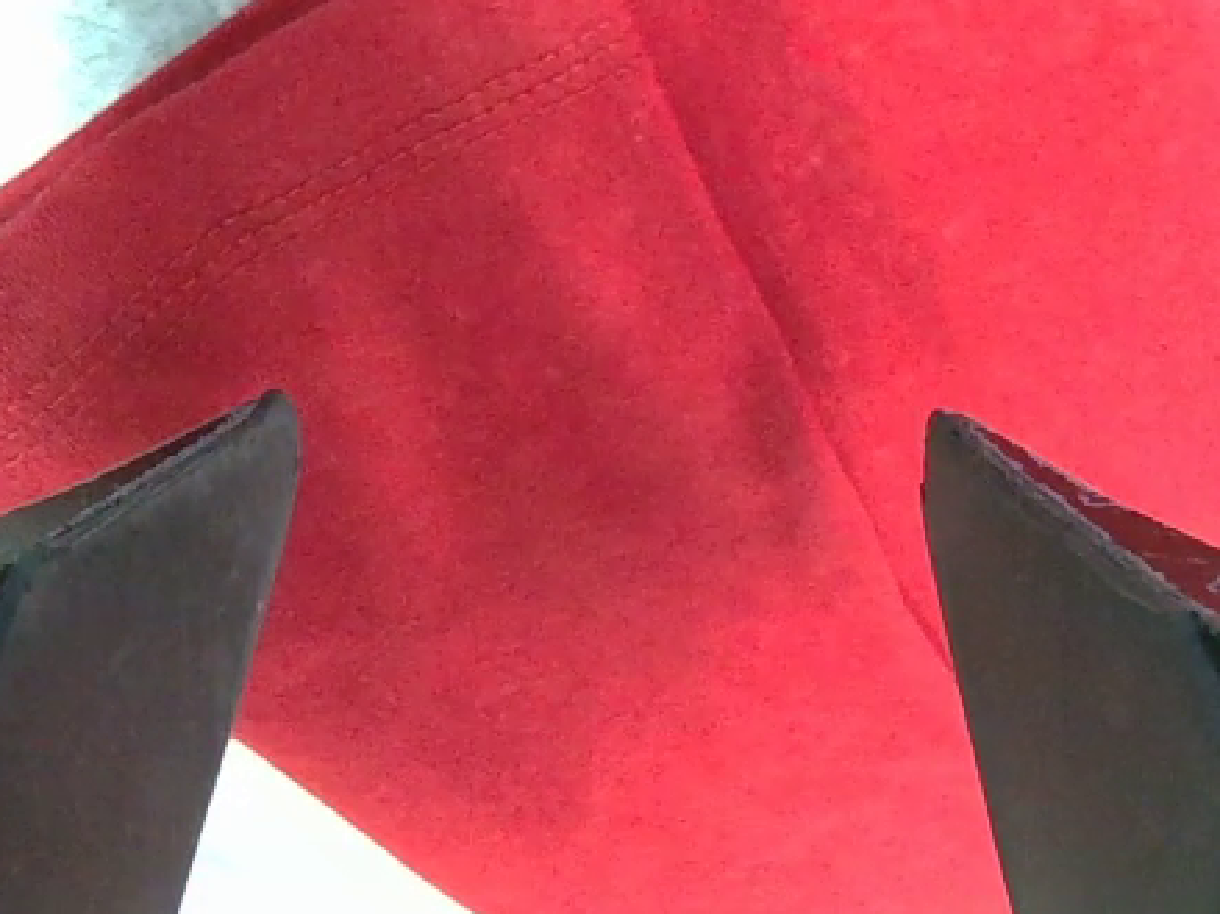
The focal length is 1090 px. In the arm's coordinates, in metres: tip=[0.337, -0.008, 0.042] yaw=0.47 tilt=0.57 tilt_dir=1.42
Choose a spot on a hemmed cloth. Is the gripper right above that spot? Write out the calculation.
Hemmed cloth: at (682, 323)
Spot straight below the gripper: (546, 333)
Gap right in the picture ≈ 0.024 m
Gap up in the picture ≈ -0.002 m
Picture right, in the arm's axes = (cos(yaw), sin(yaw)) = (cos(0.47), sin(0.47)) = (0.892, 0.453)
Picture up, in the arm's axes = (-sin(yaw), cos(yaw)) = (-0.453, 0.892)
Move = gap right · picture right + gap up · picture up = 0.024 · (0.892, 0.453) + (-0.002) · (-0.453, 0.892) = (0.022, 0.009) m
Target = tip + move = (0.337, -0.008) + (0.022, 0.009) = (0.359, 0.001) m
Length of the move = √(0.022² + 0.009²) = 0.024 m
Lined up (within 0.02 m)? 0.024 ≥ 0.02, so no
